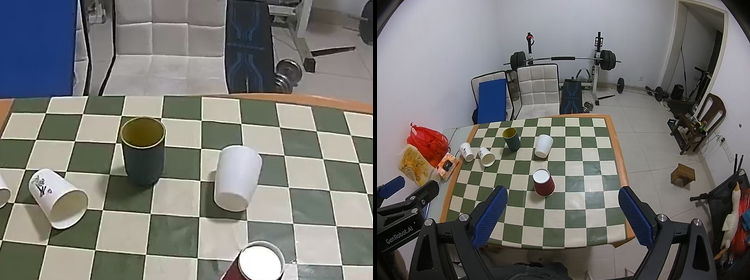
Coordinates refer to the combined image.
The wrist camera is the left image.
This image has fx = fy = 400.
Q1. Give me the width of the plain white cup at (237, 177), please.
A1. 2.8 inches.

Q2. camera to the plain white cup at (237, 177) distance pls
A2. 24.9 inches.

Q3. What's the dark green cup at (142, 151)'s width?
A3. 2.6 inches.

Q4. Work out how long the plain white cup at (237, 177) is.
A4. 4.4 inches.

Q5. Need to know how long the dark green cup at (142, 151) is before moving on.
A5. 4.7 inches.

Q6. How far into the scene is the dark green cup at (142, 151), counting from the camera?
A6. 24.5 inches.

